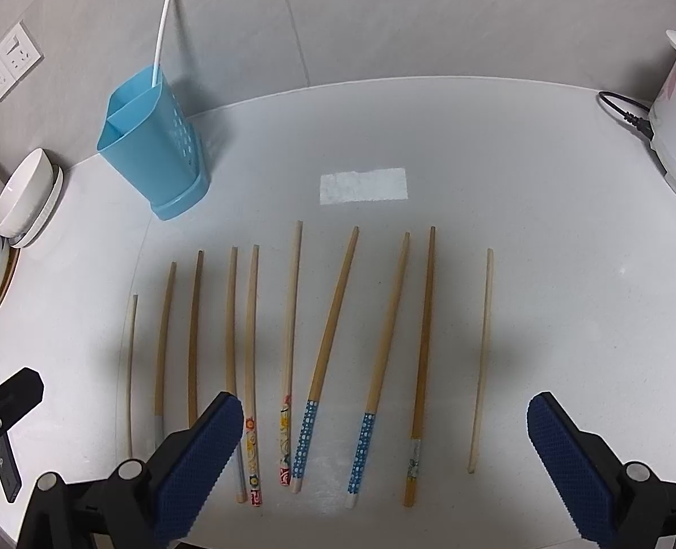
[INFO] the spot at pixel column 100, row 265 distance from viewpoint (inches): 15.8
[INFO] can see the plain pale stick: yes
